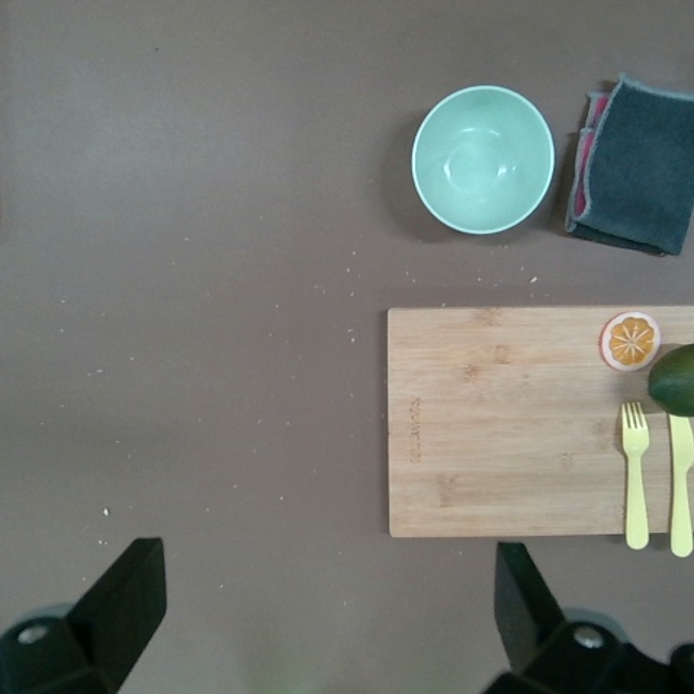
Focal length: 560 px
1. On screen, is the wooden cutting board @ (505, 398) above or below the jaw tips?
above
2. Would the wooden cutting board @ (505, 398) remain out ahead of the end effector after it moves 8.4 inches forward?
yes
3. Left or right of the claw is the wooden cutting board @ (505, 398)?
right
